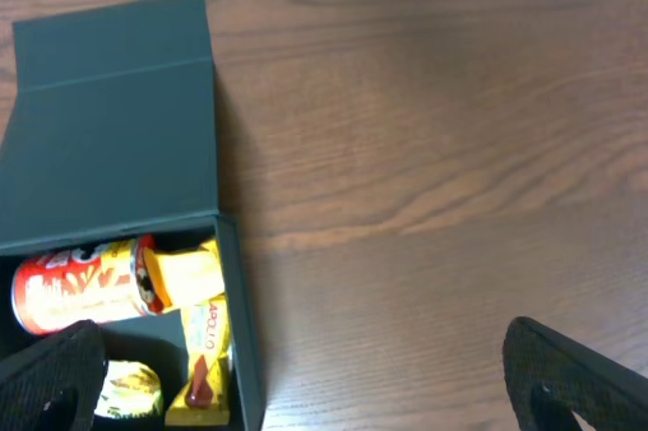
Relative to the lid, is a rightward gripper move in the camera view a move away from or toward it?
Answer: away from
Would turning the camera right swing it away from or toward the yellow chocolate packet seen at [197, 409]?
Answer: away from
